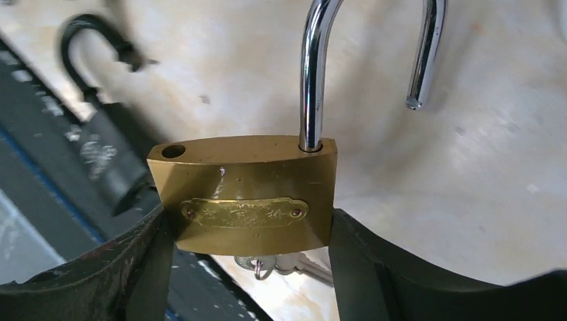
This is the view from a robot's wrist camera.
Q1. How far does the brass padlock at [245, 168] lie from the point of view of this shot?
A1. About 11.7 cm

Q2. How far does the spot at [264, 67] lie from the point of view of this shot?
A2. About 16.3 cm

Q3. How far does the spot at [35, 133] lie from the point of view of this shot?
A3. About 23.6 cm

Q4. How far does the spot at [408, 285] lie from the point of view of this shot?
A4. About 6.9 cm

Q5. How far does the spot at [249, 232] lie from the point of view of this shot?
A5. About 13.1 cm

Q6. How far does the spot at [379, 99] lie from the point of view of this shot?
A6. About 14.9 cm

